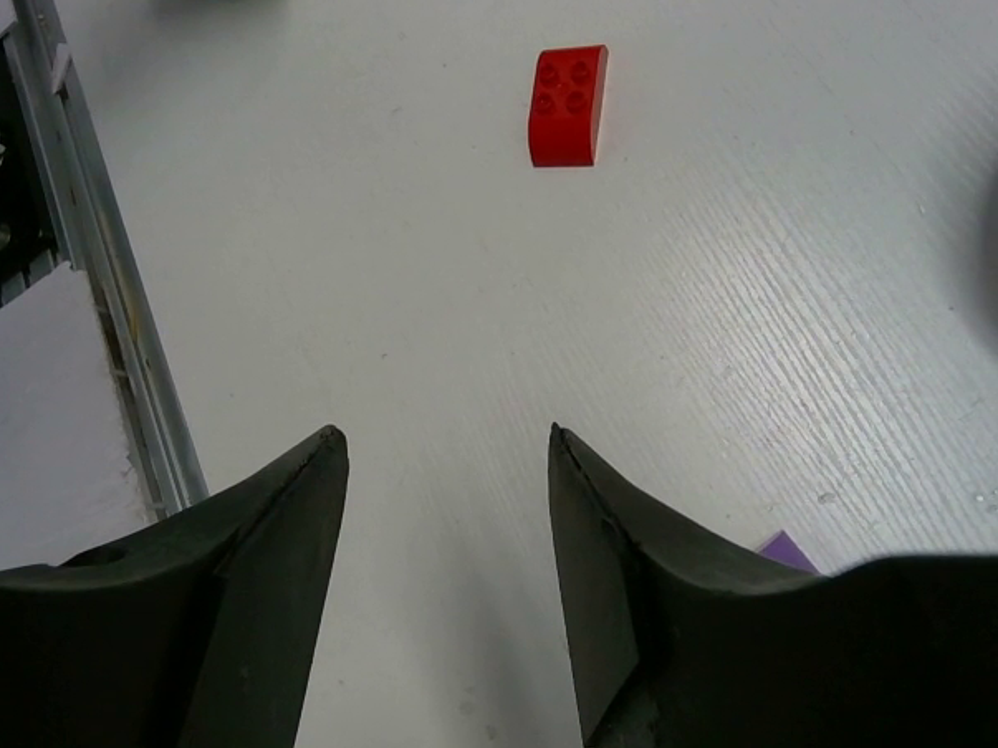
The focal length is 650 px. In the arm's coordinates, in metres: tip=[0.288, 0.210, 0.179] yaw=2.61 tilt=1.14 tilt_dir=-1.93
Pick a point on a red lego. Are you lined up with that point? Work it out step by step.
Red lego: at (568, 108)
Going straight down, the gripper lands at: (579, 481)
Gap right in the image ≈ 0.003 m
Gap up in the image ≈ 0.178 m
Image right, in the arm's axes = (cos(yaw), sin(yaw)) = (cos(2.61), sin(2.61)) = (-0.862, 0.507)
Image up, in the arm's axes = (-sin(yaw), cos(yaw)) = (-0.507, -0.862)
Move = gap right × image right + gap up × image up = 0.003 × (-0.862, 0.507) + 0.178 × (-0.507, -0.862) = (-0.093, -0.152) m
Goal = tip + move = (0.288, 0.210) + (-0.093, -0.152) = (0.195, 0.058) m
Length of the move = √((-0.093)² + (-0.152)²) = 0.178 m
Lined up (within 0.02 m)? 0.178 ≥ 0.02, so no
